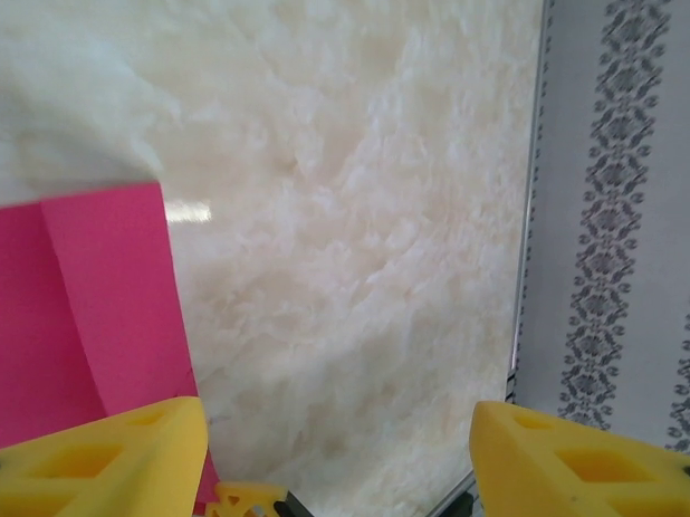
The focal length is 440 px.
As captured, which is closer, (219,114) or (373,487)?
(219,114)

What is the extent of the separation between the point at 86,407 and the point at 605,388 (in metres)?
0.657

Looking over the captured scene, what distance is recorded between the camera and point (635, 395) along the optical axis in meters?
0.600

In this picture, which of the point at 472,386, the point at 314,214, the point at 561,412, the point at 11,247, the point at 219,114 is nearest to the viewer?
the point at 11,247

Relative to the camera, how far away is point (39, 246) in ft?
0.562

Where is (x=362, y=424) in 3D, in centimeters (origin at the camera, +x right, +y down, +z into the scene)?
(1.4, 13.5, 35.5)

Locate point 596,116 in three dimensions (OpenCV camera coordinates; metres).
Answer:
(0.330, -0.186, 0.577)

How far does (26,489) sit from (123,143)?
0.165 metres

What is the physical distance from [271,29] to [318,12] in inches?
1.55

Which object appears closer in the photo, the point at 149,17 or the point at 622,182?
the point at 149,17

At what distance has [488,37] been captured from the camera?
417 mm

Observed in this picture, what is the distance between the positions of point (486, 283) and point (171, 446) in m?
0.457

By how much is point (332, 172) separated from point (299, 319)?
99 mm

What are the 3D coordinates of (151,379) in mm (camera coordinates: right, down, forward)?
(-96, 59, 213)

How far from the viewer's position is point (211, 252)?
9.06 inches

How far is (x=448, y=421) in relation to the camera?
1.547 feet

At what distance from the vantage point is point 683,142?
1.728 ft

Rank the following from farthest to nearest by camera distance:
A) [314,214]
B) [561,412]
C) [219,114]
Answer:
[561,412] > [314,214] > [219,114]

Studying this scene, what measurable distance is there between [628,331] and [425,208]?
40.4 cm

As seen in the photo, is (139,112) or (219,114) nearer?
(139,112)

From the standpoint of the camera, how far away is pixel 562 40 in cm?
58.7

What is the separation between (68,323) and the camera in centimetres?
18.3

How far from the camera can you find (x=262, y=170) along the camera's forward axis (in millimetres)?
247
